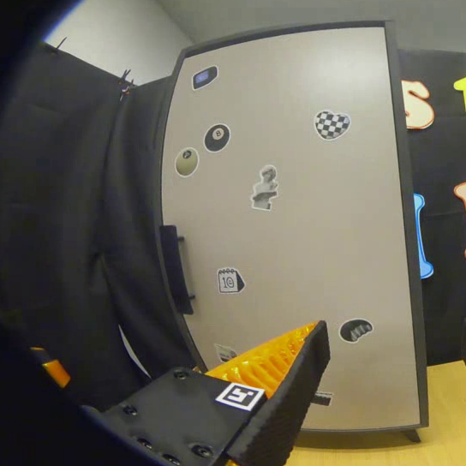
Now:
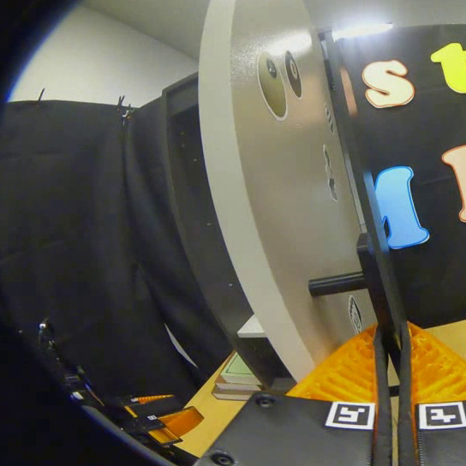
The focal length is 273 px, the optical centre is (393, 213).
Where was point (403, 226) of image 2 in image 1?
hidden
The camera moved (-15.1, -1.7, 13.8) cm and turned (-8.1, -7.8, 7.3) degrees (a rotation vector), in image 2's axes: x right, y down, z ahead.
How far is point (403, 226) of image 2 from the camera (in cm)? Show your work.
Same point in image 1: hidden, so can't triangulate
Estimated depth ≈ 30.9 cm
